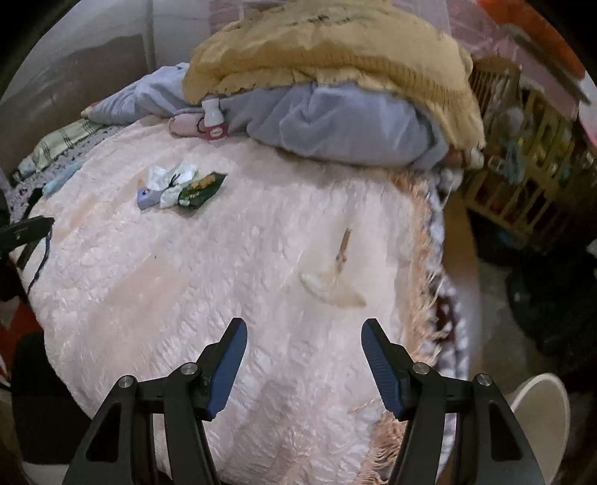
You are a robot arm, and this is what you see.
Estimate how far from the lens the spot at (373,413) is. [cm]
14.7cm
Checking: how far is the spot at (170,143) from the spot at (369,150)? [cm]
49.0cm
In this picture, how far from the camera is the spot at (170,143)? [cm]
46.6cm
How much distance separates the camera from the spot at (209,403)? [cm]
6.2cm
